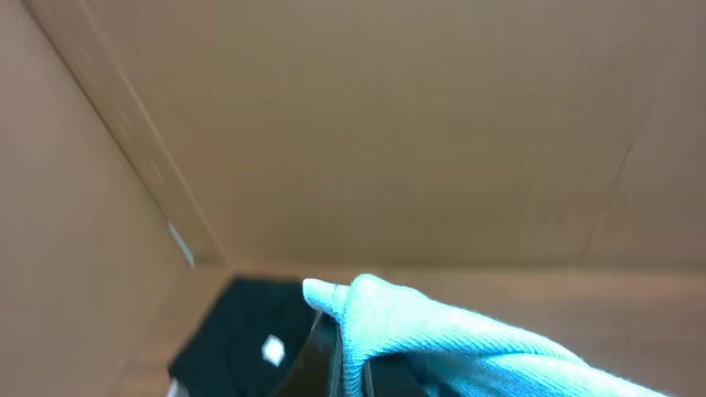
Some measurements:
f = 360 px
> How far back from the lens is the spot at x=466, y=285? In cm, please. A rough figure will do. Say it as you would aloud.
Seventy-seven centimetres
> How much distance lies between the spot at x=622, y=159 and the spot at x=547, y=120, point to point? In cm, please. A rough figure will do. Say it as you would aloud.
Sixteen centimetres
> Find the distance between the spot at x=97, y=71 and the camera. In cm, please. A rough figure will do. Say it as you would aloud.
Fifty-eight centimetres
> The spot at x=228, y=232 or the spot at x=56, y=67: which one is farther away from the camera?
The spot at x=228, y=232
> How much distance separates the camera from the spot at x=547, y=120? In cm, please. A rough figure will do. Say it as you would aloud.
Fifty-six centimetres
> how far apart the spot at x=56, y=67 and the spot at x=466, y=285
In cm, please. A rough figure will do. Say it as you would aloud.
Eighty-five centimetres
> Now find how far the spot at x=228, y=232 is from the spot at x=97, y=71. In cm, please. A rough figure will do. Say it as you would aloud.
Thirty-nine centimetres
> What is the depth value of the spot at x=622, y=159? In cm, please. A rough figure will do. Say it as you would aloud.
Fifty-nine centimetres
